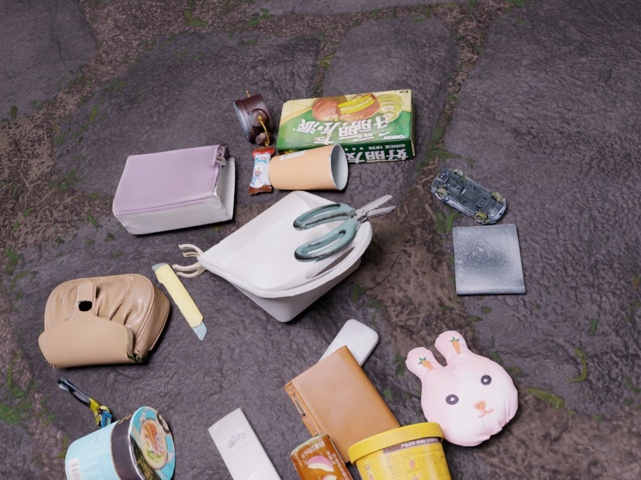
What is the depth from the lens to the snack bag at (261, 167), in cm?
112.6
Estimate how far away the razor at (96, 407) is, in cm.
96.1
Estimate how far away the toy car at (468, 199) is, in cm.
97.9
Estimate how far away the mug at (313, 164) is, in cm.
106.5
